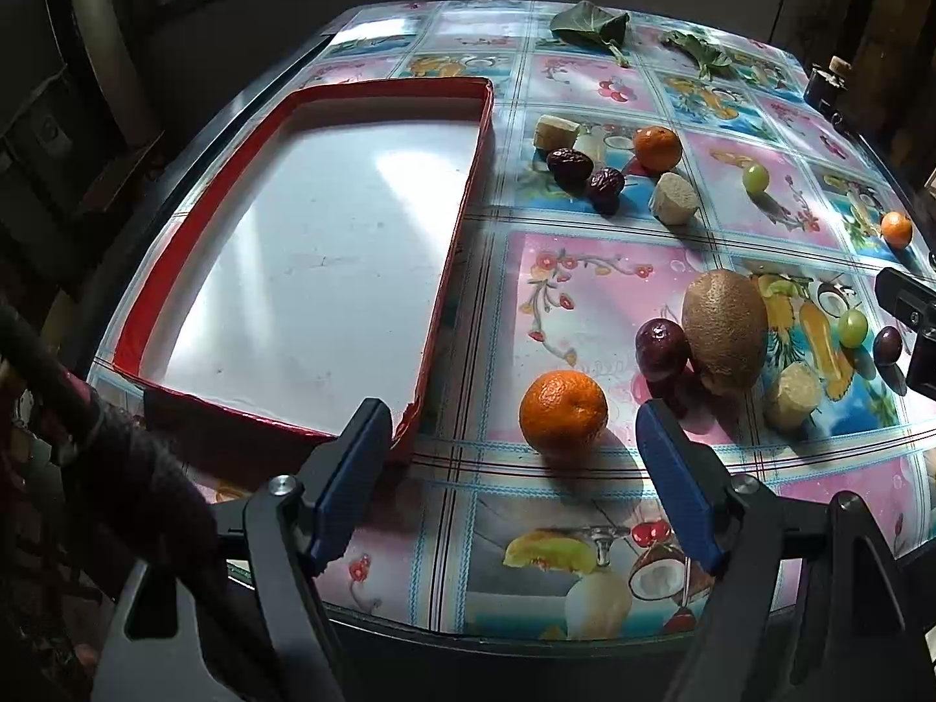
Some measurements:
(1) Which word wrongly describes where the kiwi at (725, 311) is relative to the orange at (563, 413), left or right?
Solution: left
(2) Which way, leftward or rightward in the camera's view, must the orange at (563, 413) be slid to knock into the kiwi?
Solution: rightward
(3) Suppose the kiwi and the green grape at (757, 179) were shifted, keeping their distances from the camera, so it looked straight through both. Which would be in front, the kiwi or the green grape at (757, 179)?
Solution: the kiwi
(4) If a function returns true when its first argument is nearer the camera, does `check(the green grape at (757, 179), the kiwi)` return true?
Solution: no
